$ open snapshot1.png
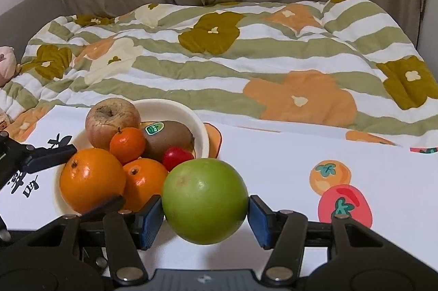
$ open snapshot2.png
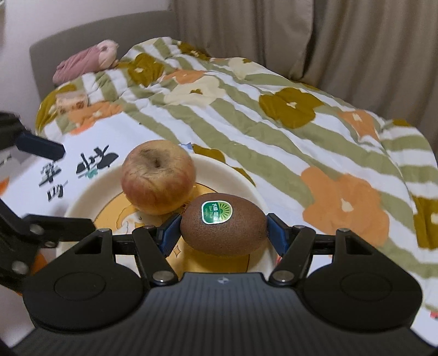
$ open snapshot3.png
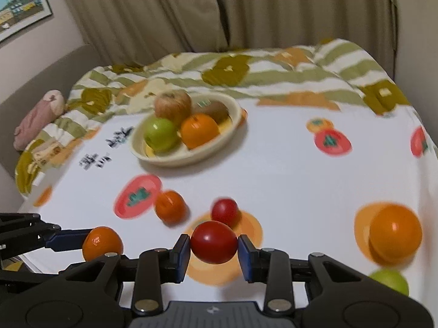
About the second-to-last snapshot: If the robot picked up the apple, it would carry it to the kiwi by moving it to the right in the frame.
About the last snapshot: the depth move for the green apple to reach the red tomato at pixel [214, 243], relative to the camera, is closer
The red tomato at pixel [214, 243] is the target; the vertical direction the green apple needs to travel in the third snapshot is down.
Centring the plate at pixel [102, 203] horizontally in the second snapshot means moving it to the right.
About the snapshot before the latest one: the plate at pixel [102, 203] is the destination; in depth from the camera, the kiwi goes farther
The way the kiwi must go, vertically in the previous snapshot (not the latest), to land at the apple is up.
